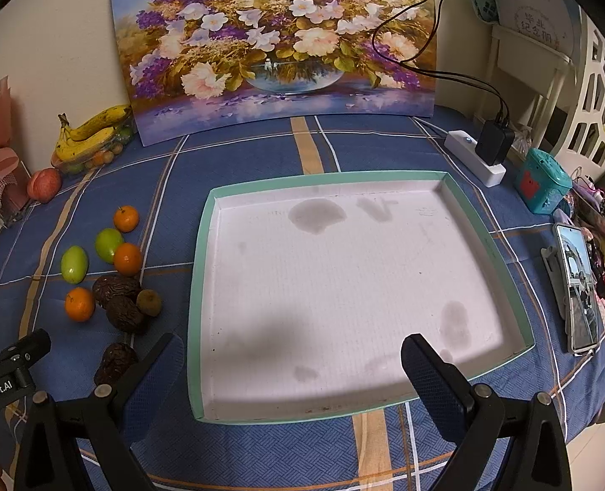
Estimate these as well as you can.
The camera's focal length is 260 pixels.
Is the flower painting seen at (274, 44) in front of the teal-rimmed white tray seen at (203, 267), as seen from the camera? No.
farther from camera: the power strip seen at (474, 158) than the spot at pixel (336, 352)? Yes.
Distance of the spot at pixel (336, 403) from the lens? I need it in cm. About 16.6 centimetres.
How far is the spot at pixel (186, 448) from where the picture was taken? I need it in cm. About 13.9 centimetres.
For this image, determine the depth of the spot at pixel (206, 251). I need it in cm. About 23.1 centimetres.
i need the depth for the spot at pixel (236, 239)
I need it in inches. About 10.2 inches.
